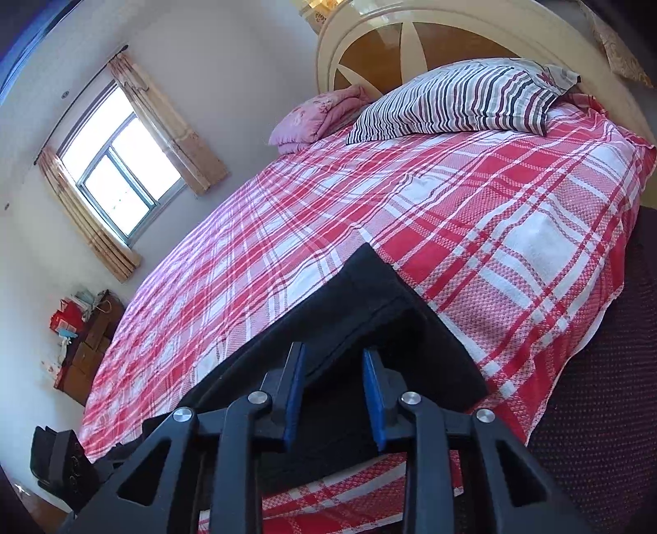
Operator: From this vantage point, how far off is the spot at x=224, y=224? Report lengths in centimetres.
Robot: 88.0
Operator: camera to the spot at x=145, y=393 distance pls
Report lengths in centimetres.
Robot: 38.5
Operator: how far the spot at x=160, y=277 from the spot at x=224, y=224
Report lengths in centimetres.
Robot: 51.4
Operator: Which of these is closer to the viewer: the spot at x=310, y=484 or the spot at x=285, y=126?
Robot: spot at x=310, y=484
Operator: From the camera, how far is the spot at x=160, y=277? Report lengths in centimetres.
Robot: 105.6
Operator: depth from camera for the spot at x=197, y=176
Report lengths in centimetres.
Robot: 183.5
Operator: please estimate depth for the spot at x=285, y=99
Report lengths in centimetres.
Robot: 184.8
